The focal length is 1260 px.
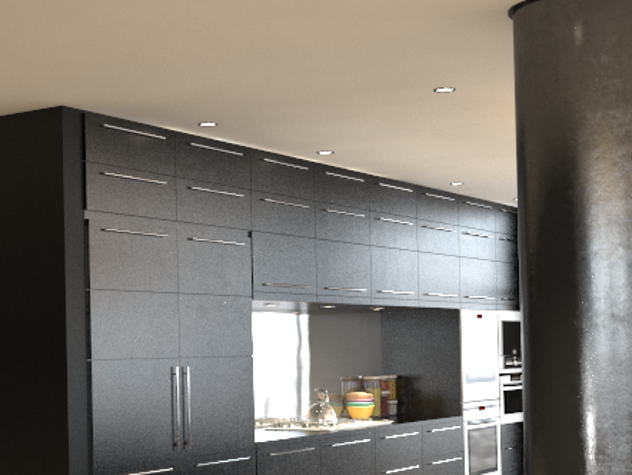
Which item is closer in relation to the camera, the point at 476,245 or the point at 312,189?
the point at 312,189

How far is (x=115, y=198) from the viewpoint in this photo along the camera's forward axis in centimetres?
623

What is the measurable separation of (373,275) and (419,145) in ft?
4.33

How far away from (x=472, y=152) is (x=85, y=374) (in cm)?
300

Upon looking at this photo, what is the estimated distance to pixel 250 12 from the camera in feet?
14.7

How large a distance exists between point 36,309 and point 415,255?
3715 millimetres

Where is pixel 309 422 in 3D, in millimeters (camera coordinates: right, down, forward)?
(-43, 1216, 8231)

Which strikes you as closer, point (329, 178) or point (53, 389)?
point (53, 389)

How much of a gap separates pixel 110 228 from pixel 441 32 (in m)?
2.11

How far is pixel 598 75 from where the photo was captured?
4.33 meters

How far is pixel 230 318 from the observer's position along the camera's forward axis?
702cm

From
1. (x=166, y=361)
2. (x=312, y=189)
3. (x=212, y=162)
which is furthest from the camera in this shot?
(x=312, y=189)

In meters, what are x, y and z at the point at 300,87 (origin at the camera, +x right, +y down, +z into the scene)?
(-0.07, -0.67, 5.78)

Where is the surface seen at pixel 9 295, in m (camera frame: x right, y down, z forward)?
(-1.49, 0.28, 6.07)

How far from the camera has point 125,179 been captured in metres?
6.31

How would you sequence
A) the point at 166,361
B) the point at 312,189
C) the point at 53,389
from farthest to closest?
1. the point at 312,189
2. the point at 166,361
3. the point at 53,389

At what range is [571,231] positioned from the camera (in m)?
4.31

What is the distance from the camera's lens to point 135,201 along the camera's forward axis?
6362 mm

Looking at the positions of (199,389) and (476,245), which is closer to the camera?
(199,389)

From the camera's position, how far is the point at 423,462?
899 centimetres

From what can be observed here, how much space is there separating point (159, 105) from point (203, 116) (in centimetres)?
37

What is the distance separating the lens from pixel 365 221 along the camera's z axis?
8.45 meters

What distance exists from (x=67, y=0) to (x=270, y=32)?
84cm
